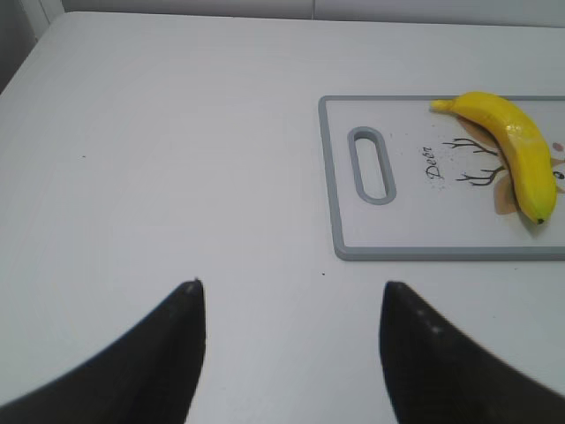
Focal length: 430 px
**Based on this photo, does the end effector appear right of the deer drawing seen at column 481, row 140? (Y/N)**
N

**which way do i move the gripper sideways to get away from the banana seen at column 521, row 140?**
left

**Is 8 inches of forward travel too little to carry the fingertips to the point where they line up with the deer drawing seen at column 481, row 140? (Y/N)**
Y

